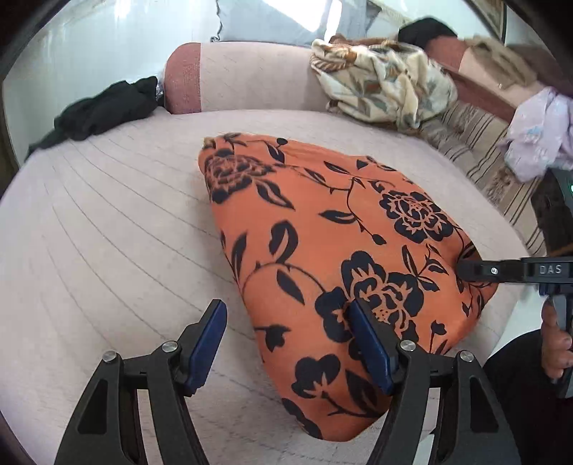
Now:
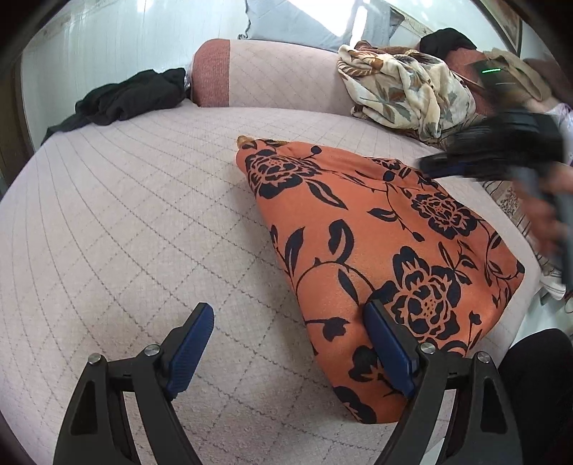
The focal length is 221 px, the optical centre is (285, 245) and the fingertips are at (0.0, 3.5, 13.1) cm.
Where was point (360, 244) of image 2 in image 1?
[304, 248]
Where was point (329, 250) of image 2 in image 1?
[269, 252]
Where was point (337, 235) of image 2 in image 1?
[279, 237]
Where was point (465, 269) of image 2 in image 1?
[431, 275]
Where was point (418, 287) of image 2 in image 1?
[367, 296]
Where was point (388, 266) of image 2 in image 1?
[336, 272]
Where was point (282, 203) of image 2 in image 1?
[230, 207]
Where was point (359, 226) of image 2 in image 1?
[306, 228]
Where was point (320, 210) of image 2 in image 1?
[265, 212]
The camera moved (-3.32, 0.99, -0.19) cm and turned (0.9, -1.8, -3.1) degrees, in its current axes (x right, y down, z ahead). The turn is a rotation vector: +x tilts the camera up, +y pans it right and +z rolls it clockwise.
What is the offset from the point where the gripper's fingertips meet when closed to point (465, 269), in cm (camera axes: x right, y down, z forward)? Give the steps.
Match in image 1: (431, 275)
Lens distortion: too large to triangulate
Depth ~ 13.2 cm
Right of the camera ~ 14.4 cm
Down from the camera ~ 1.9 cm
Offset = (right, down, depth) - fingertips = (14.4, 1.9, 13.2) - (0.0, 3.5, 13.1) = (14.4, -1.6, 0.1) cm
Would closing now pinch that exact spot? no
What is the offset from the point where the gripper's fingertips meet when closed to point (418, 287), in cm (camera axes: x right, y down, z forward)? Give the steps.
Match in image 1: (367, 296)
Lens distortion: too large to triangulate
Depth ~ 12.0 cm
Right of the camera ~ 8.5 cm
Down from the camera ~ 2.6 cm
Offset = (right, down, depth) - fingertips = (8.5, 2.6, 12.0) - (0.0, 3.5, 13.1) = (8.5, -0.9, -1.1) cm
Would closing now pinch that exact spot? no
